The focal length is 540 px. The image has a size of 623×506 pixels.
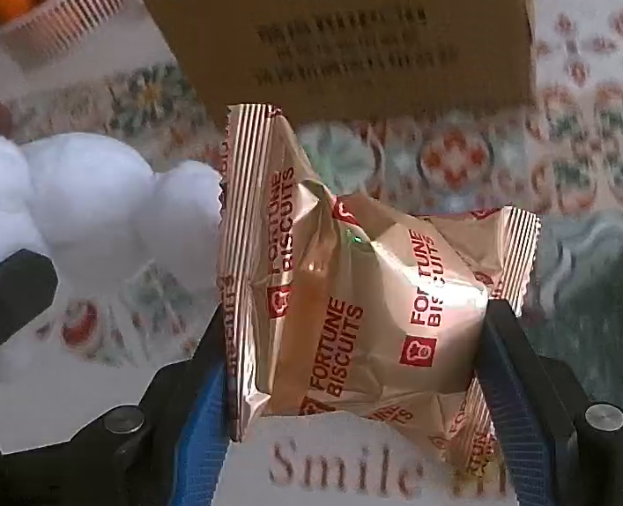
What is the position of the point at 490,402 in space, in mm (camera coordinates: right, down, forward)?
(34, 30, 100)

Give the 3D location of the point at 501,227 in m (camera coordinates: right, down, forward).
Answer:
(0.047, -0.005, 0.128)

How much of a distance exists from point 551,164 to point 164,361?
269 mm

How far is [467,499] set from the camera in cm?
23.6

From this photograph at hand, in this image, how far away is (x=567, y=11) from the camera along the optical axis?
0.368m

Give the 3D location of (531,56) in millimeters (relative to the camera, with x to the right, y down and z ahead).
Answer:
(131, -115, 290)

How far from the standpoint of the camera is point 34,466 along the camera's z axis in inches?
3.00

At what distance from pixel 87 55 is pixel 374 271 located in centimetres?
58.2

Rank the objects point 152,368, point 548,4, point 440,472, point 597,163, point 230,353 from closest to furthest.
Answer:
1. point 230,353
2. point 440,472
3. point 597,163
4. point 152,368
5. point 548,4

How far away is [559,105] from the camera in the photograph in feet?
1.073

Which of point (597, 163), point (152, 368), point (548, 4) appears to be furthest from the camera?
point (548, 4)

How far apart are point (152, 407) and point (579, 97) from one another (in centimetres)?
34.1

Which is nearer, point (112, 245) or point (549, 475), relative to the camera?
point (549, 475)

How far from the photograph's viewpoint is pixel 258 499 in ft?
0.879

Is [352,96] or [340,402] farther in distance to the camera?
[352,96]

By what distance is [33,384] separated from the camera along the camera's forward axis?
0.351 metres

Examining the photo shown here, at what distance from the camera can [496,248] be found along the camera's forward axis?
0.128 metres

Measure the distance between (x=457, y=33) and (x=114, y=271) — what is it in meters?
0.229

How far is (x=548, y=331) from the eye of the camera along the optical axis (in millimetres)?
232

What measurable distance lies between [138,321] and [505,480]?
0.244 metres

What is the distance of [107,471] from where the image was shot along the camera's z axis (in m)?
0.071

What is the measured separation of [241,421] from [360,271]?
0.038 m

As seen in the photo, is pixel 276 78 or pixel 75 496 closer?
pixel 75 496
